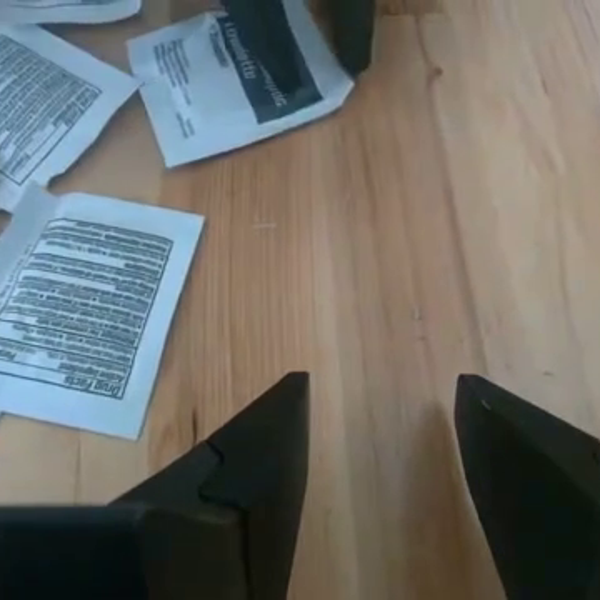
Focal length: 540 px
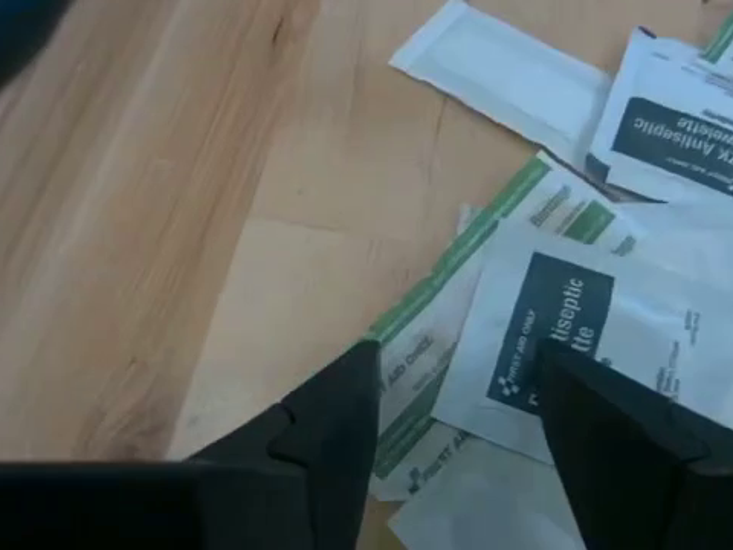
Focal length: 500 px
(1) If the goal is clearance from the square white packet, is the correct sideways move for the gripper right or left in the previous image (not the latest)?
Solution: right
